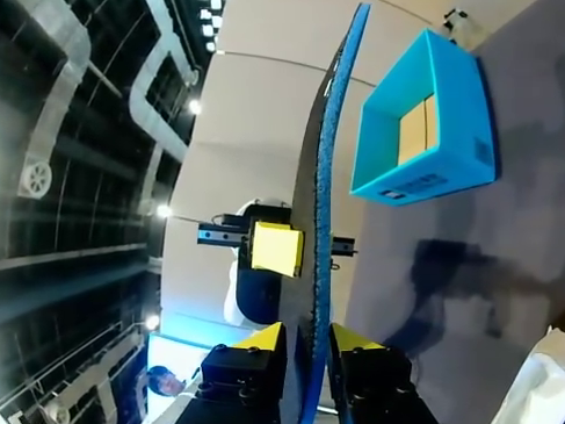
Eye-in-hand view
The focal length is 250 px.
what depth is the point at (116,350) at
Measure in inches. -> 148.7 inches
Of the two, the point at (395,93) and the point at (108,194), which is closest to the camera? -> the point at (395,93)
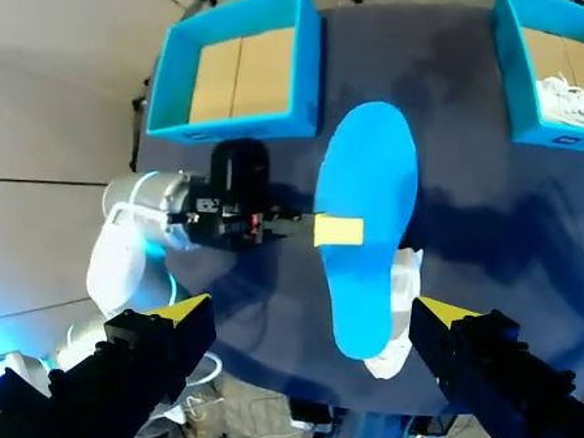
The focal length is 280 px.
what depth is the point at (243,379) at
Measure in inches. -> 26.4 inches
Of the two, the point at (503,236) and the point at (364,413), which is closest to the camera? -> the point at (503,236)
